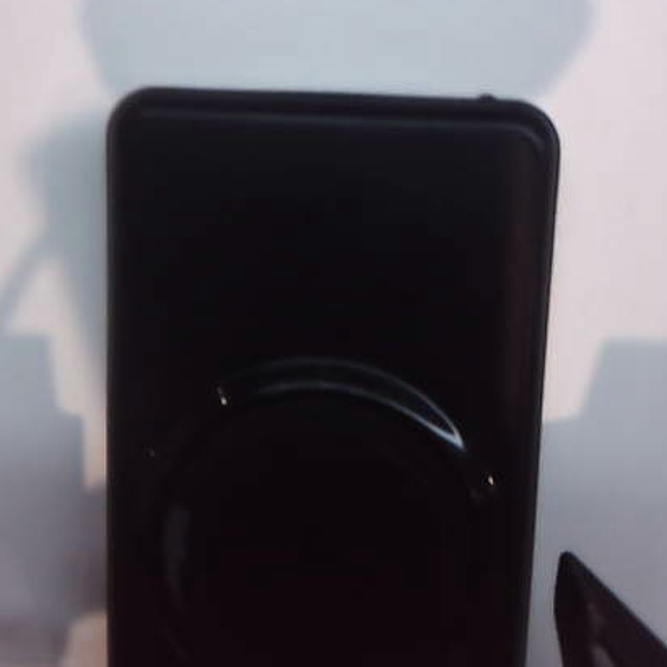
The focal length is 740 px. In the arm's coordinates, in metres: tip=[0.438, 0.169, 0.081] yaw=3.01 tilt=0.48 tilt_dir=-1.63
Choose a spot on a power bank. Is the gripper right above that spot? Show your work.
Power bank: at (334, 373)
Going straight down, the gripper lands at: (283, 499)
Offset right in the image ~ 0.008 m
Offset up in the image ~ 0.021 m
Image right, in the arm's axes = (cos(yaw), sin(yaw)) = (cos(3.01), sin(3.01)) = (-0.991, 0.131)
Image up, in the arm's axes = (-sin(yaw), cos(yaw)) = (-0.131, -0.991)
Move = offset right * image right + offset up * image up = 0.008 * (-0.991, 0.131) + 0.021 * (-0.131, -0.991) = (-0.011, -0.020) m
Target = tip + move = (0.438, 0.169) + (-0.011, -0.020) = (0.427, 0.149) m
Length of the move = sqrt((-0.011)**2 + (-0.020)**2) = 0.023 m
Lined up (within 0.02 m)? 0.023 >= 0.02, so no
